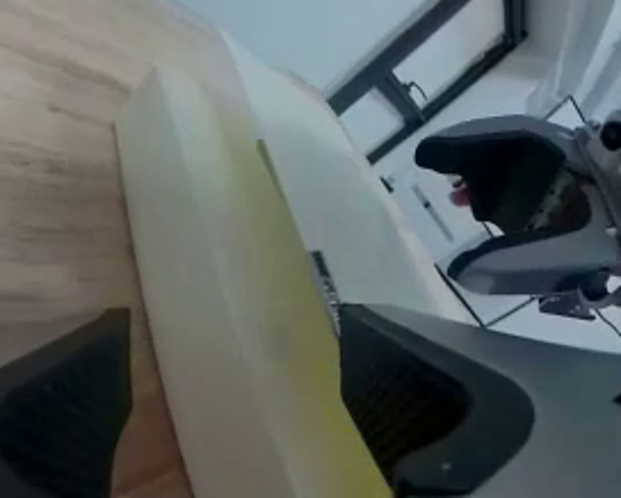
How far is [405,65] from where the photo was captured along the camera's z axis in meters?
1.512

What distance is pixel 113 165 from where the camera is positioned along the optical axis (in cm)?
17.7

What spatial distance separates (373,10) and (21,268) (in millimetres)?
1370

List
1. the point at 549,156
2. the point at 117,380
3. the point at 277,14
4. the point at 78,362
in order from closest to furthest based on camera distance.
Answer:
1. the point at 78,362
2. the point at 117,380
3. the point at 549,156
4. the point at 277,14

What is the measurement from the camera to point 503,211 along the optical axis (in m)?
0.250

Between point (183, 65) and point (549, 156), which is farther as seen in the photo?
point (183, 65)

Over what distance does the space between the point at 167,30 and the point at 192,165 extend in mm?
320

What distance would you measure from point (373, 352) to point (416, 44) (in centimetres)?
154.5

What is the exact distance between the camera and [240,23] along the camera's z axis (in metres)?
0.859

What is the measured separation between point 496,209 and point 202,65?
343 millimetres

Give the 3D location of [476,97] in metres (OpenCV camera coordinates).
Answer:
(1.083, -0.889, 1.962)

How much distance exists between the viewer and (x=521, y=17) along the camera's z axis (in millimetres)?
1546

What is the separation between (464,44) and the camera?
1608 mm

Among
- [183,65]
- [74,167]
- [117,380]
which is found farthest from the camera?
[183,65]

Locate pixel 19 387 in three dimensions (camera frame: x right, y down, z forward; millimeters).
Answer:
(-46, 27, 46)

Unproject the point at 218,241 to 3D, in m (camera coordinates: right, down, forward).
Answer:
(-0.033, -0.002, 0.121)

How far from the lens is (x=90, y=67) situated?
0.191 meters

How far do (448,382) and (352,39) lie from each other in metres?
1.414

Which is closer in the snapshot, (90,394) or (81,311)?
(90,394)

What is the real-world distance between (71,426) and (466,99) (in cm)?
239.3

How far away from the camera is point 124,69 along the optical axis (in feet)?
0.736

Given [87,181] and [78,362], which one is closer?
[78,362]

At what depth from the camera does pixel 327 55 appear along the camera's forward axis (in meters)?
1.208
